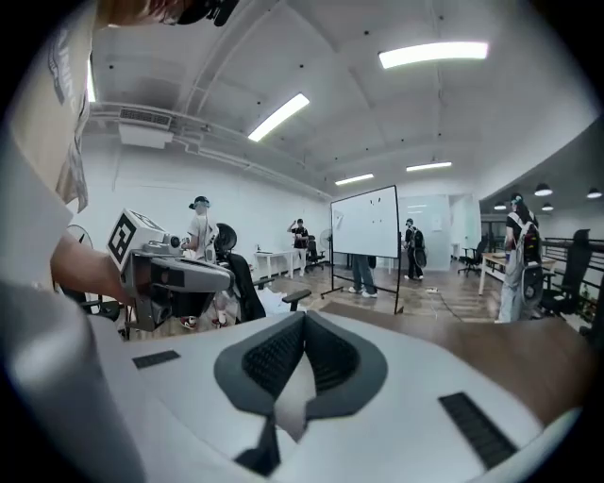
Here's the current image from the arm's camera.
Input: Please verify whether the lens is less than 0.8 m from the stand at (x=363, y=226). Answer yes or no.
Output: No.
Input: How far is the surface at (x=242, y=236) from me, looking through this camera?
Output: 3.168 m.
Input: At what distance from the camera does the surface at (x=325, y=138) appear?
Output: 3.255 m.
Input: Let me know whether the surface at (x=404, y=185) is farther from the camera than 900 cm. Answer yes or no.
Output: No.
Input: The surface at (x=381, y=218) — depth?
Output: 1.715 m.
